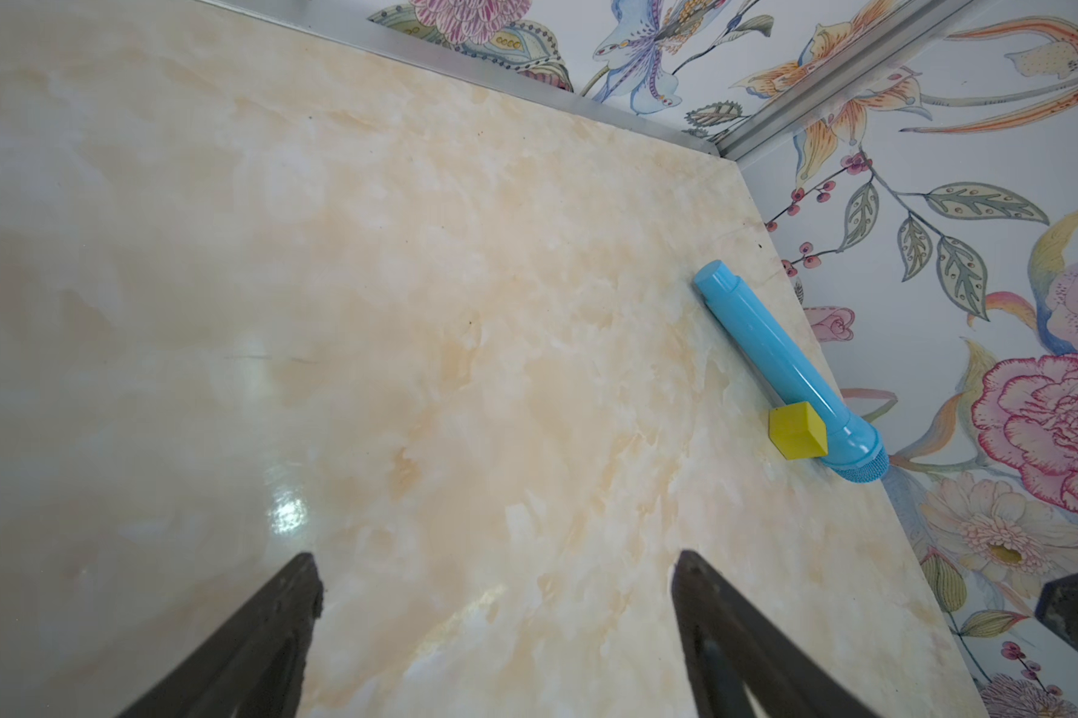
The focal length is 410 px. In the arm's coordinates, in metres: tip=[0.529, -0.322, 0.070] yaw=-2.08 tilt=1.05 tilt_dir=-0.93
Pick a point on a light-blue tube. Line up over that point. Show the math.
Light-blue tube: pixel (767, 350)
Spot straight below the gripper: (399, 569)
Gap right in the image ~ 0.289 m
Gap up in the image ~ 0.142 m
Image right, in the arm's axes = (cos(yaw), sin(yaw)) = (cos(-2.08), sin(-2.08)) = (-0.487, -0.873)
Image up, in the arm's axes = (-sin(yaw), cos(yaw)) = (0.873, -0.487)
Move = gap right * image right + gap up * image up = 0.289 * (-0.487, -0.873) + 0.142 * (0.873, -0.487) = (-0.017, -0.321) m
Goal = tip + move = (0.529, -0.322) + (-0.017, -0.321) = (0.512, -0.643) m
Length of the move = sqrt((-0.017)**2 + (-0.321)**2) = 0.321 m
Lined up before moving (within 0.02 m)? 0.321 >= 0.02, so no
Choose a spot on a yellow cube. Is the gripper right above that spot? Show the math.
Yellow cube: pixel (795, 439)
Spot straight below the gripper: (399, 569)
Gap right in the image ~ 0.318 m
Gap up in the image ~ 0.080 m
Image right, in the arm's axes = (cos(yaw), sin(yaw)) = (cos(-2.08), sin(-2.08)) = (-0.487, -0.873)
Image up, in the arm's axes = (-sin(yaw), cos(yaw)) = (0.873, -0.487)
Move = gap right * image right + gap up * image up = 0.318 * (-0.487, -0.873) + 0.080 * (0.873, -0.487) = (-0.085, -0.317) m
Goal = tip + move = (0.529, -0.322) + (-0.085, -0.317) = (0.444, -0.639) m
Length of the move = sqrt((-0.085)**2 + (-0.317)**2) = 0.328 m
Lined up (within 0.02 m)? 0.328 >= 0.02, so no
